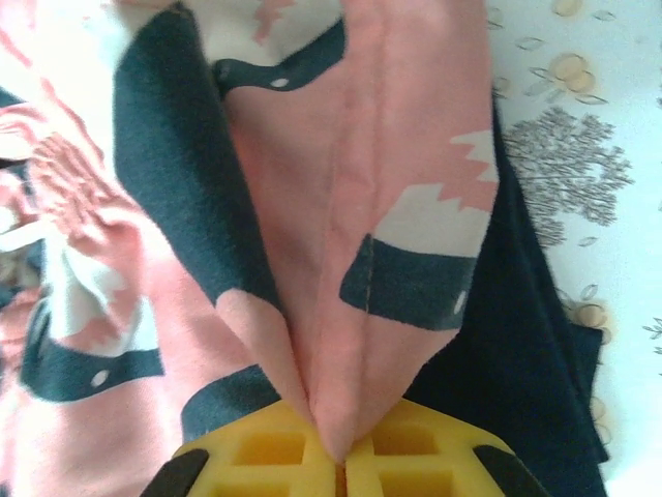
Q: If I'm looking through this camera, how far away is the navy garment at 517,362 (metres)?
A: roughly 0.141 m
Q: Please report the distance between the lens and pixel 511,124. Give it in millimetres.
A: roughly 164 mm
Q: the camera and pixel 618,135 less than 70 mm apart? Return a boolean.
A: false
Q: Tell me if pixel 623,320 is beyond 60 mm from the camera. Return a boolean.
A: true
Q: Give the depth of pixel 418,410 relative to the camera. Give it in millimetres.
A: roughly 75 mm
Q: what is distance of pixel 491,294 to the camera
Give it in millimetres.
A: roughly 147 mm
